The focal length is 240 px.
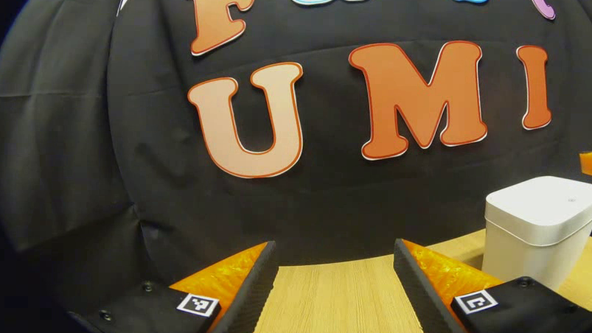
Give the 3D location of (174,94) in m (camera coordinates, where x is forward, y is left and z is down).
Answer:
(0.592, 0.362, -0.220)

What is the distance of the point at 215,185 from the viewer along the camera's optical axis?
0.618m

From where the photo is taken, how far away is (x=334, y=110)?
51.6cm

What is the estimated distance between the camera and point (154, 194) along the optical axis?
56.0cm

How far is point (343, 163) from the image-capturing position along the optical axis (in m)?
0.547

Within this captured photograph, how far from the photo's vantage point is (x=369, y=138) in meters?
0.519

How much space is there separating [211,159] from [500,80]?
0.811 metres

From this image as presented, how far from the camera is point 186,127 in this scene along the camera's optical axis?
0.612 metres

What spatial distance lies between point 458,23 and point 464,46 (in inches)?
2.87

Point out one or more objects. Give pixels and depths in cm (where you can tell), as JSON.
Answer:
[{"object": "white desktop bin", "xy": [541, 225]}, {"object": "wooden table", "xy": [335, 321], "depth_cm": 39.9}]

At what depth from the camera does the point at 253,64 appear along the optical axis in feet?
1.717

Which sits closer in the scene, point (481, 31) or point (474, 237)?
point (481, 31)

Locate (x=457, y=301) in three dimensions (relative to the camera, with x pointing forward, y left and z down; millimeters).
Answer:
(60, -57, 62)

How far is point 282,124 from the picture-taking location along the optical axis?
1.785 ft

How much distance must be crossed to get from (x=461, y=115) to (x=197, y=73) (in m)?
0.701

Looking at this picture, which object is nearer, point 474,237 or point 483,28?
point 483,28

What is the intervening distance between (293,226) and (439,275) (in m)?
0.537
